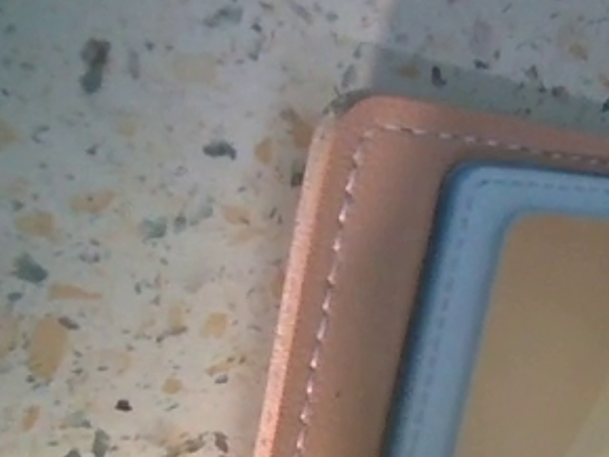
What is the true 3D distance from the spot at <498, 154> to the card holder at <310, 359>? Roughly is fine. 3 cm
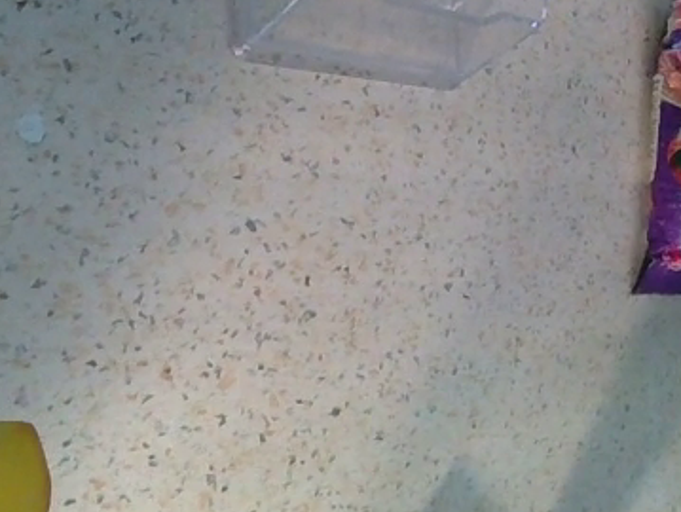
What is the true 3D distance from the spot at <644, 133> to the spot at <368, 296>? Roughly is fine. 22 cm
